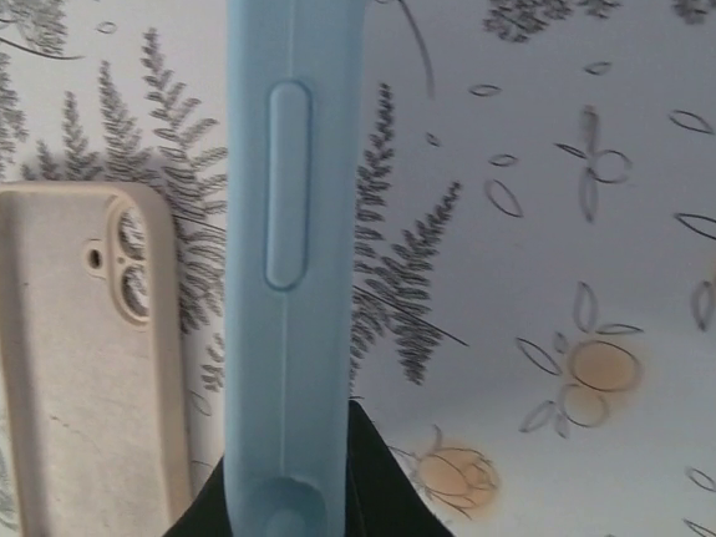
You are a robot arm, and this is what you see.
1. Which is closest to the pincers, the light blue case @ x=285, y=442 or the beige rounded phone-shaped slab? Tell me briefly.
The light blue case is the closer one.
